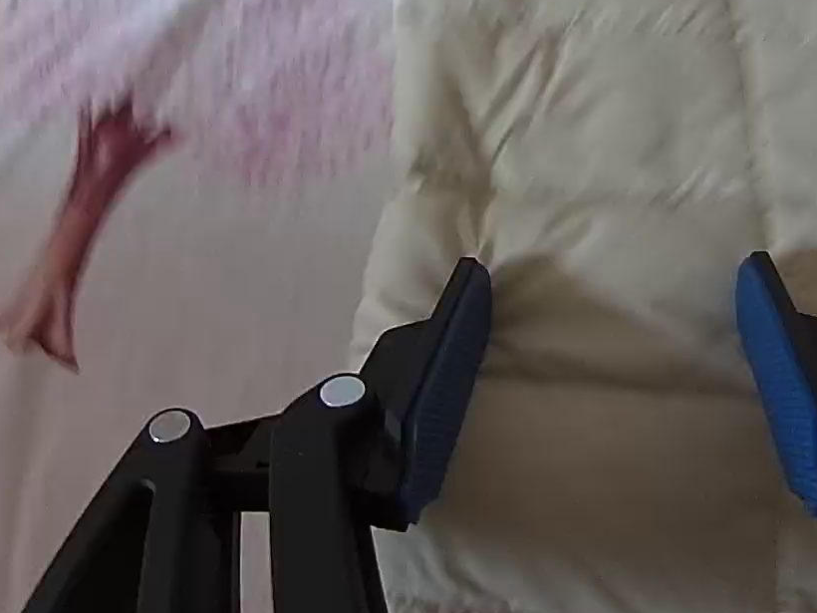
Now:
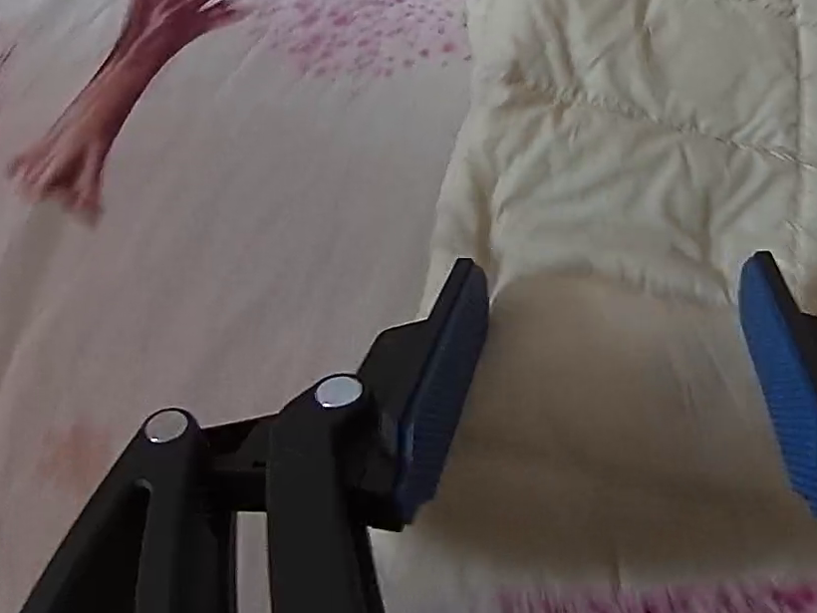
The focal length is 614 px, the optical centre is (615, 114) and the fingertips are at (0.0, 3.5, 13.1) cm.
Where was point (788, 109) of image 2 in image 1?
[738, 147]
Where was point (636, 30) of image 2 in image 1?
[542, 97]
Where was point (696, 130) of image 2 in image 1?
[622, 200]
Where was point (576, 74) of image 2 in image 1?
[483, 158]
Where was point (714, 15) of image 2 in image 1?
[636, 56]
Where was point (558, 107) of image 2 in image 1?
[473, 193]
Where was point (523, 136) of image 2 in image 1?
[443, 223]
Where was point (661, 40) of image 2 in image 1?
[571, 103]
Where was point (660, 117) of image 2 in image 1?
[576, 193]
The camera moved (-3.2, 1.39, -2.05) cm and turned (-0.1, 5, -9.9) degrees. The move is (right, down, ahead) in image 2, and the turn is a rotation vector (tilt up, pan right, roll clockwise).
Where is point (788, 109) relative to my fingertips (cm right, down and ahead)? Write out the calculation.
In image 1: (738, 147)
Lens distortion: small
With the camera's turn undone = (738, 147) rotated by (0.1, -5, 9.9) degrees = (676, 161)
Shift in x = 676 - 788 = -112 px
Pixels from centre = 676 - 615 = 61 px
Depth = (focal length * move right - pixels from centre * move ahead) / shift = (614 * (-3.2) - 61 * (-2.05)) / (-112) = (-1964.8 - (-125.05)) / (-112) = -1839.75 / (-112) = 16.4 cm
Right of the camera: about 4.8 cm
Down from the camera: about -0.2 cm
Offset = (right, down, depth) - fingertips = (4.8, -0.2, 16.4) - (0.0, 3.5, 13.1) = (4.8, -3.7, 3.3) cm
Is that point where the fingertips would close? no
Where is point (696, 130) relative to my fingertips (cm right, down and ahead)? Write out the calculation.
In image 1: (622, 200)
Lens distortion: small
With the camera's turn undone = (622, 200) rotated by (0.1, -5, 9.9) degrees = (554, 195)
Shift in x = 554 - 696 = -142 px
Pixels from centre = 554 - 615 = -61 px
Depth = (focal length * move right - pixels from centre * move ahead) / shift = (614 * (-3.2) - (-61) * (-2.05)) / (-142) = (-1964.8 - 125.05) / (-142) = -2089.85 / (-142) = 14.7 cm
Right of the camera = (x - centre x) * depth / focal length = (696 - 615) * 14.7 / 614 = 1.9 cm
Down from the camera = (y - centre y) * depth / focal length = (130 - 114) * 14.7 / 614 = 0.4 cm
Offset = (right, down, depth) - fingertips = (1.9, 0.4, 14.7) - (0.0, 3.5, 13.1) = (1.9, -3.1, 1.6) cm
Is that point where the fingertips would close? no
